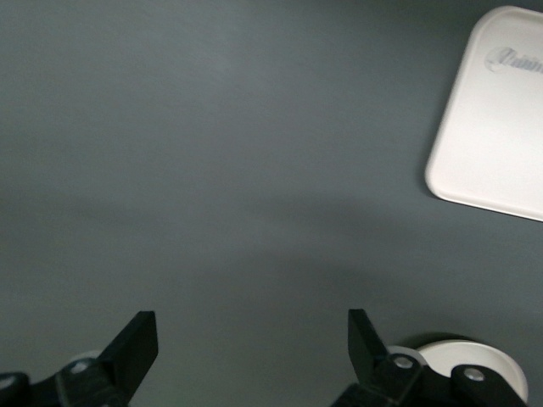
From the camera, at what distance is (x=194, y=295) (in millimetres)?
467

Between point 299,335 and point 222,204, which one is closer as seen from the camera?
point 222,204

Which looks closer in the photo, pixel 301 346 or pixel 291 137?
pixel 291 137

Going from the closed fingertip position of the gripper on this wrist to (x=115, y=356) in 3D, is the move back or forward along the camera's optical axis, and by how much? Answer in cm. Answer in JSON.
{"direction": "back", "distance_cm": 4.9}

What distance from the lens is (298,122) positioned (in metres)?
0.40

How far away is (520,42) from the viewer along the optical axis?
1.215ft

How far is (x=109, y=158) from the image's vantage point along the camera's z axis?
421mm

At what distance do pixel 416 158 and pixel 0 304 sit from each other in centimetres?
62.1

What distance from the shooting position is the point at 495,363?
46.4 centimetres

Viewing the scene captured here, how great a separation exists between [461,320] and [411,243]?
14.2 centimetres

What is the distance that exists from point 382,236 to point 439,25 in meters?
0.26

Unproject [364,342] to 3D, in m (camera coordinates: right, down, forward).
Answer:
(0.034, 0.050, 0.122)

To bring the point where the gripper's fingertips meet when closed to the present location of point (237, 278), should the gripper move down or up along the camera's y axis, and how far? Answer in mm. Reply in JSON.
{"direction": "down", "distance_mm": 37}

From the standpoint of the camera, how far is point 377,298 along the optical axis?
0.46 metres

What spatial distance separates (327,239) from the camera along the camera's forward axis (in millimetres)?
440

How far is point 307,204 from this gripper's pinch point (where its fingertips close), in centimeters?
27.8

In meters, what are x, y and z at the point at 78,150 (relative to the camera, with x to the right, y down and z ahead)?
(-0.252, -0.073, 0.420)

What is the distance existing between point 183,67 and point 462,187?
0.38m

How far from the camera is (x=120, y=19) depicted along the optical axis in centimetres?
37.9

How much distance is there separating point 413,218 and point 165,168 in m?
0.33

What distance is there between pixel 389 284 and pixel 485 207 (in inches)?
6.30

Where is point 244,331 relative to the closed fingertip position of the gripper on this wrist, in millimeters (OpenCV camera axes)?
(-33, 119, 316)

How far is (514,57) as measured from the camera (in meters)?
0.37

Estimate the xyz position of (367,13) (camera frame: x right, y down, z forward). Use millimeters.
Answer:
(106, -220, 370)

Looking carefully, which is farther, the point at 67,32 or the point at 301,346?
the point at 301,346
